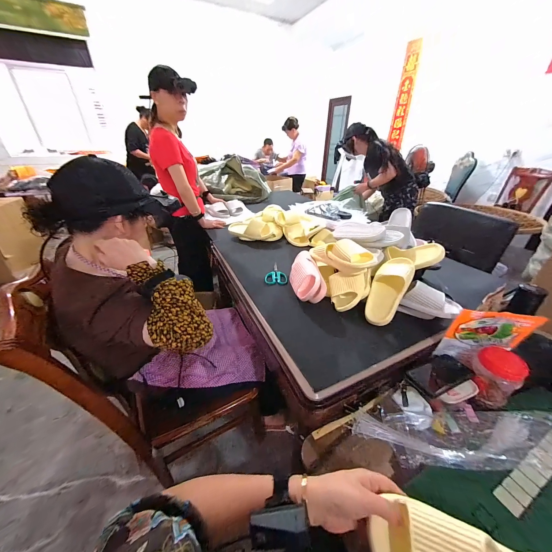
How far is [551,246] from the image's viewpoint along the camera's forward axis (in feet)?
5.89

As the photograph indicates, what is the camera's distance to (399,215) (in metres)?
1.08

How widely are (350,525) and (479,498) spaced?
0.31 metres

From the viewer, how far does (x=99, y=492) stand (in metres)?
0.94

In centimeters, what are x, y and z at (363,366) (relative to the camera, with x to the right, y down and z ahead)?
(21.7, 22.5, 57.7)

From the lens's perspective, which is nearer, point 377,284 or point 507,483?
point 507,483

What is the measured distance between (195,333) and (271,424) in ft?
2.82

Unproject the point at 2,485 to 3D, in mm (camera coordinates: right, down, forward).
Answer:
(-1113, 851, 941)

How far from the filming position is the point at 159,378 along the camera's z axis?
0.71 meters

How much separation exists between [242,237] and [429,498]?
1.07m

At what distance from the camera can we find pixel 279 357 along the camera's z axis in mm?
609

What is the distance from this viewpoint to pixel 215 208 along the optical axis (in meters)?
1.52

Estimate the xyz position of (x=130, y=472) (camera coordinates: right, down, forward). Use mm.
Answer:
(-627, 844, 998)

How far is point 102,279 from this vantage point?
63.7 cm

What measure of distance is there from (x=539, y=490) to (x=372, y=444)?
0.30 metres

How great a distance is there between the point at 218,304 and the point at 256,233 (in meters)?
0.50

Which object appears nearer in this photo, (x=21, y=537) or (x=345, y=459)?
(x=345, y=459)

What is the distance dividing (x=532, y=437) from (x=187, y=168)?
1.56 meters

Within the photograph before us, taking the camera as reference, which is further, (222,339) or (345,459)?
(222,339)

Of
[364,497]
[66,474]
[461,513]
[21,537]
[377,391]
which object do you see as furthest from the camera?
[66,474]

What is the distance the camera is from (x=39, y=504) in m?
0.85

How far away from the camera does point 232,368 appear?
0.83m

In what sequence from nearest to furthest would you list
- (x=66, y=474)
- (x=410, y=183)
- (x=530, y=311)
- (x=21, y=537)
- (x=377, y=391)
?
1. (x=377, y=391)
2. (x=530, y=311)
3. (x=21, y=537)
4. (x=66, y=474)
5. (x=410, y=183)
